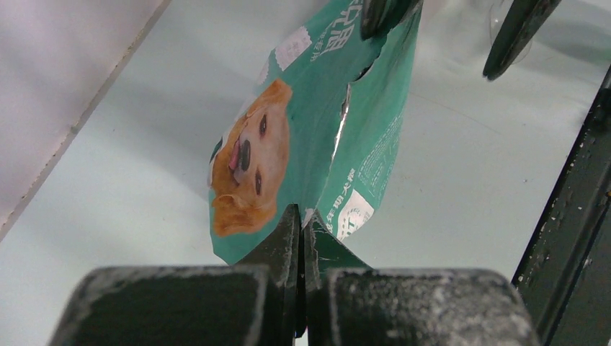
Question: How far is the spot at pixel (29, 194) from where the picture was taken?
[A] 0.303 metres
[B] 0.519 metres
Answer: [B] 0.519 metres

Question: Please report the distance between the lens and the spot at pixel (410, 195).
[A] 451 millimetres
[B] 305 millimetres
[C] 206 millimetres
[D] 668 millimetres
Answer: [A] 451 millimetres

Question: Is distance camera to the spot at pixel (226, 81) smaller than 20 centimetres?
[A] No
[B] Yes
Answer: [A] No

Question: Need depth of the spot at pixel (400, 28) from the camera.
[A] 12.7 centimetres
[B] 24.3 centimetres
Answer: [A] 12.7 centimetres

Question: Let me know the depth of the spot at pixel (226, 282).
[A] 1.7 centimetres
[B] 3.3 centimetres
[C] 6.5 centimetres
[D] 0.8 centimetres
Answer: [B] 3.3 centimetres

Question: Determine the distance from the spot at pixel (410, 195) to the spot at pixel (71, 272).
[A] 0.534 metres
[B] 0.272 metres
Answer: [A] 0.534 metres

